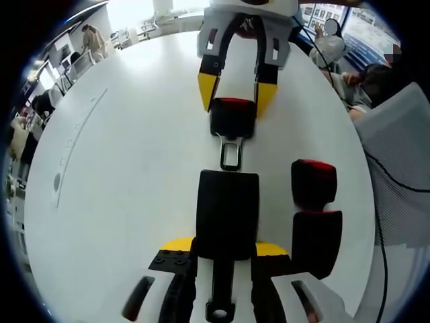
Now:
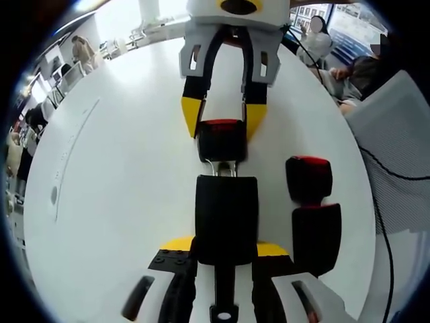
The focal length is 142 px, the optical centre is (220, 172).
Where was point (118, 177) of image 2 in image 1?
[123, 167]
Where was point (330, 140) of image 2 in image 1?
[338, 145]
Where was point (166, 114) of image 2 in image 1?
[176, 106]
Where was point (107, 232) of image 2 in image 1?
[108, 220]
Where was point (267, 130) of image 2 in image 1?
[276, 130]
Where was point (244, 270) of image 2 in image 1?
[244, 269]
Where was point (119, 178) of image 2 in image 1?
[124, 168]
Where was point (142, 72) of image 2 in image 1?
[153, 62]
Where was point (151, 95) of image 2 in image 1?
[161, 86]
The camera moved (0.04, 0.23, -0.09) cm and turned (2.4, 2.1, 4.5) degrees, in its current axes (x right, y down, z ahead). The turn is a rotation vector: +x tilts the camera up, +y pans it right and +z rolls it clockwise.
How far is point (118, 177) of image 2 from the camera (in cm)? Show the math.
Same point in image 1: (123, 167)
Lens distortion: too large to triangulate
Depth ~ 14.3 cm
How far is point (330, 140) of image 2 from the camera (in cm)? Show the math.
Same point in image 1: (338, 145)
Lens distortion: too large to triangulate
Depth ~ 17.5 cm
